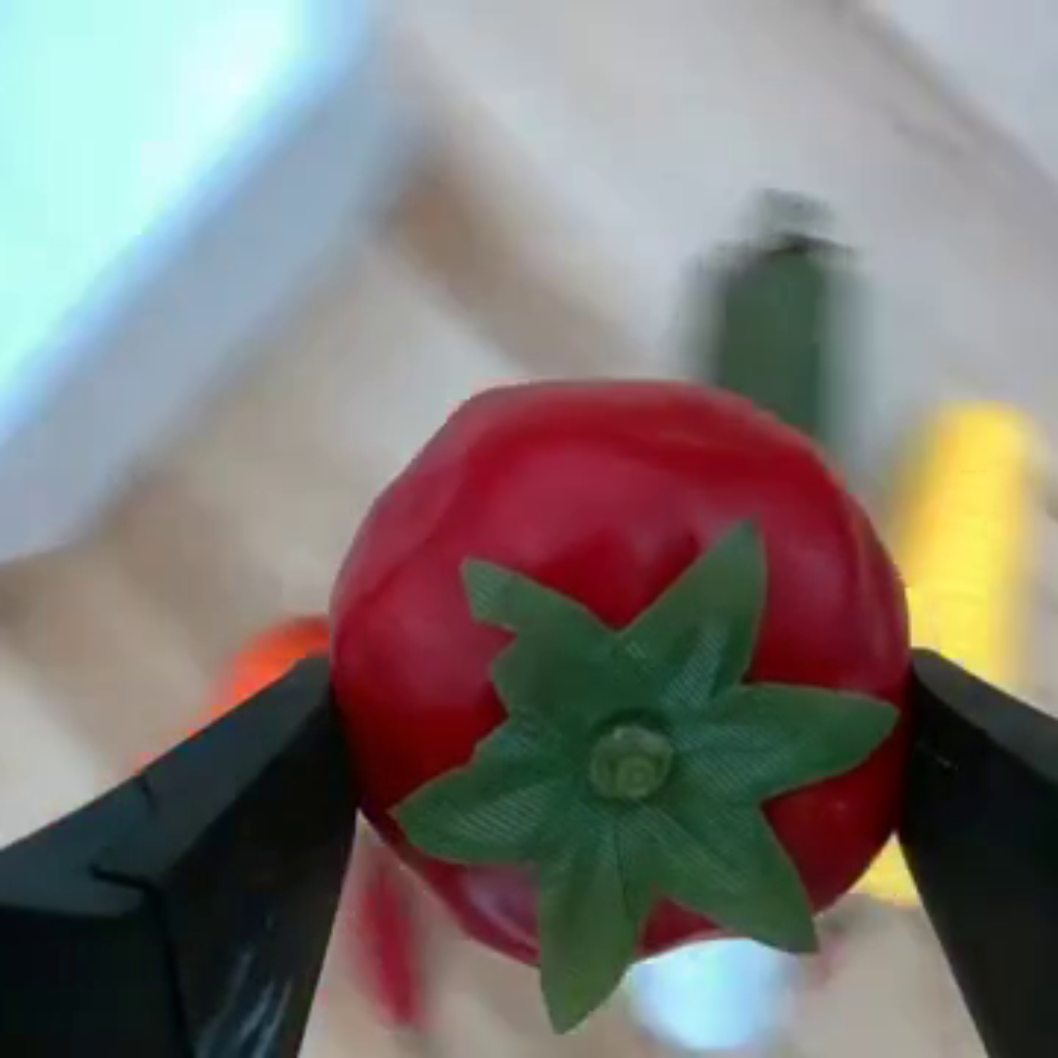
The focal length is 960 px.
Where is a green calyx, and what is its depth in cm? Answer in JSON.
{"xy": [618, 780], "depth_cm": 8.2}
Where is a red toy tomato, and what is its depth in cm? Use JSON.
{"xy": [618, 615], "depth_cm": 8.4}
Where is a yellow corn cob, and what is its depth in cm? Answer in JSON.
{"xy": [965, 530], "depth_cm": 22.0}
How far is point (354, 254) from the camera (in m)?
0.272
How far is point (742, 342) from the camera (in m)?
0.230
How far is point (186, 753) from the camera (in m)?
0.078
